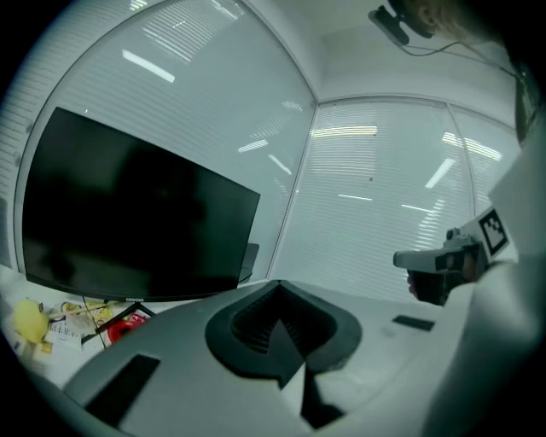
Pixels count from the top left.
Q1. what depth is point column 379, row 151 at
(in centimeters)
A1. around 62.4 centimeters

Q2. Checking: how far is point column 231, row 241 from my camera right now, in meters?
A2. around 0.382 meters

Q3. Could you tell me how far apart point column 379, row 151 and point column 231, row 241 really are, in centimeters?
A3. around 96.0 centimeters

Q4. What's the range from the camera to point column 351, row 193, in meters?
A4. around 0.691 meters

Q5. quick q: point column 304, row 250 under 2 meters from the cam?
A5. yes

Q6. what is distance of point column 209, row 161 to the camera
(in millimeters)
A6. around 442 millimeters

